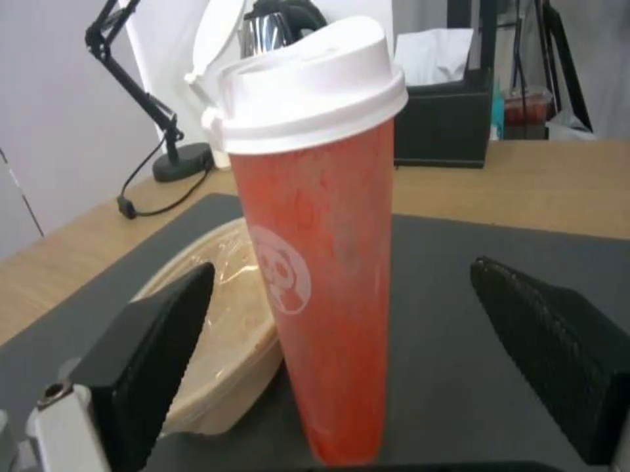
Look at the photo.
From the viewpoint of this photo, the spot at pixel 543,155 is 0.51 m away.
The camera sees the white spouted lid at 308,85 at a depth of 0.10 m.
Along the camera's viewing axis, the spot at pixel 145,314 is 0.09 m out.
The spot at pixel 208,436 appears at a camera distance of 0.24 m.
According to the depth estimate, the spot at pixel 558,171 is 0.46 m from the camera.
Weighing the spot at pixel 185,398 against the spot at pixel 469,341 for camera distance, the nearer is the spot at pixel 185,398.
